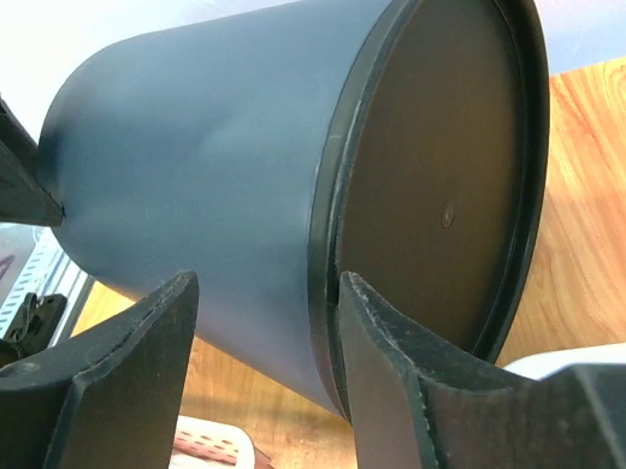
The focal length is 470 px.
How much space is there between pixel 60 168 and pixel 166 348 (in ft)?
0.571

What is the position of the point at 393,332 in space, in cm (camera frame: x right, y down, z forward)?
(1.6, 2.0, 9.6)

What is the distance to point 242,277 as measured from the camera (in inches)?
6.46

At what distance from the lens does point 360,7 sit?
0.543 feet

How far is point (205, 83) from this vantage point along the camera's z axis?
0.184 m

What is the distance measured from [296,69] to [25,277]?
1.865ft

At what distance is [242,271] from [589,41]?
0.451 metres

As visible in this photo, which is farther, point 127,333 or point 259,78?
point 259,78

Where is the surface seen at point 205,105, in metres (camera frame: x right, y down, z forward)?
(-0.042, -0.051, 0.179)

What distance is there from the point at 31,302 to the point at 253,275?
0.481 metres

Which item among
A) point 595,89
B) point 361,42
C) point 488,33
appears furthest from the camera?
point 595,89

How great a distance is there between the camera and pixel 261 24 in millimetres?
189

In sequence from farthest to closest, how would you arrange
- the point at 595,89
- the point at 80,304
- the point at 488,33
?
1. the point at 80,304
2. the point at 595,89
3. the point at 488,33

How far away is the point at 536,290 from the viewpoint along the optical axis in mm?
323

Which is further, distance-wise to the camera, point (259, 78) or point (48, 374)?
point (259, 78)

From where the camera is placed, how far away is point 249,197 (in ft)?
0.528

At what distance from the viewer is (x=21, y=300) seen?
55.3 centimetres

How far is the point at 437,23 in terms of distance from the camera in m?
0.192

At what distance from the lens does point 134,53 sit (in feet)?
0.753

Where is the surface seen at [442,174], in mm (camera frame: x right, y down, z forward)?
(61, -28, 225)

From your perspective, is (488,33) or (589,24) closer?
(488,33)

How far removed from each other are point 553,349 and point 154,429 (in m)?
0.269

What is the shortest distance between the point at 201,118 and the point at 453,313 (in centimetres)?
16.7
